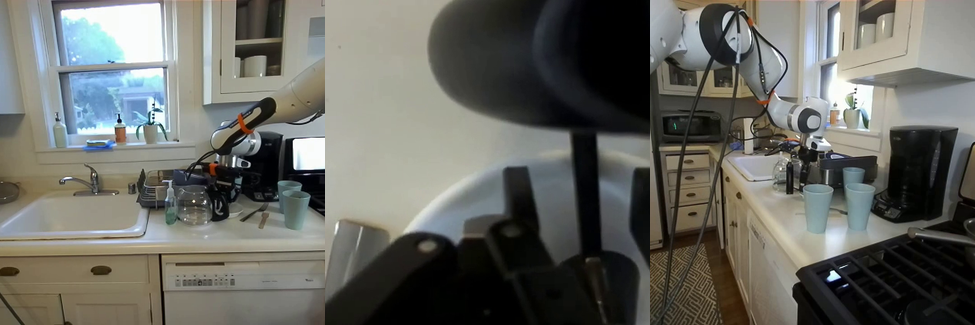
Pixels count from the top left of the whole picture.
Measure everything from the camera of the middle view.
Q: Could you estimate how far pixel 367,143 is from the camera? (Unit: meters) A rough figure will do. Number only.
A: 0.20
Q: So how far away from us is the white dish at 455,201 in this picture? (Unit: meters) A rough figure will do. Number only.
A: 0.20
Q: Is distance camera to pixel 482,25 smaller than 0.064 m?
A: nope
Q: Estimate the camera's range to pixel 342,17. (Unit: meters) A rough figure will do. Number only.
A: 0.19
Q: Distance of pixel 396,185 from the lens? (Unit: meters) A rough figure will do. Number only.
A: 0.21
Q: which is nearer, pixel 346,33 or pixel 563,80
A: pixel 563,80
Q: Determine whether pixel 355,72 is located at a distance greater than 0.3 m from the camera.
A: nope
